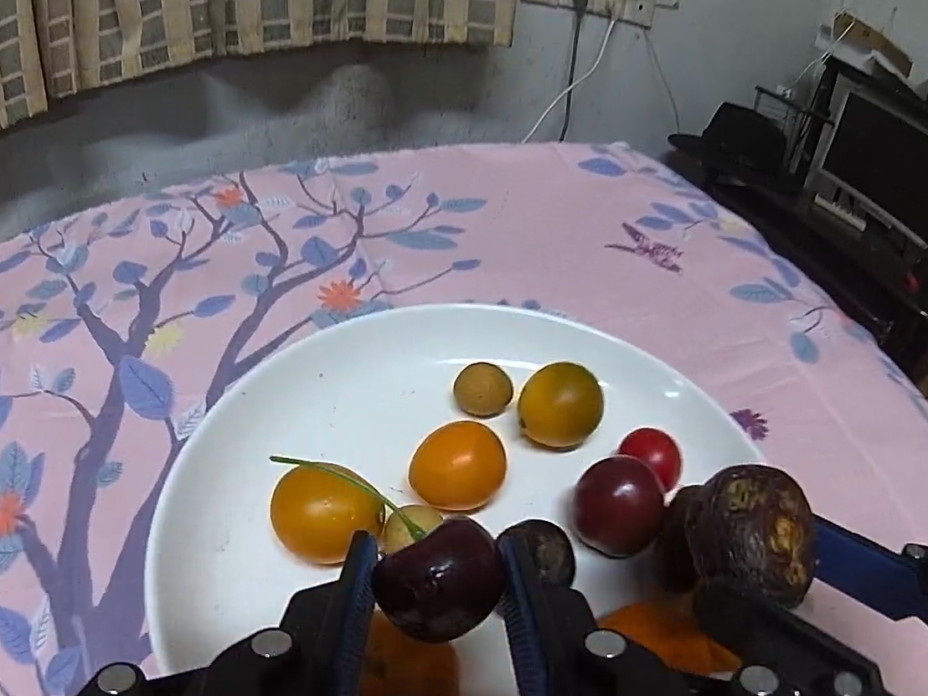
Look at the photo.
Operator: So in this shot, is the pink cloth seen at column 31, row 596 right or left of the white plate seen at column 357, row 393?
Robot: Left
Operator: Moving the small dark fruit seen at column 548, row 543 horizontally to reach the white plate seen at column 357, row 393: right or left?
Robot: Left
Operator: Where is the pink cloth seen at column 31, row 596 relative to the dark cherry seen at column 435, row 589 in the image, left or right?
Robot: Left
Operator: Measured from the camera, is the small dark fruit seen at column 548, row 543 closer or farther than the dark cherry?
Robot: Farther
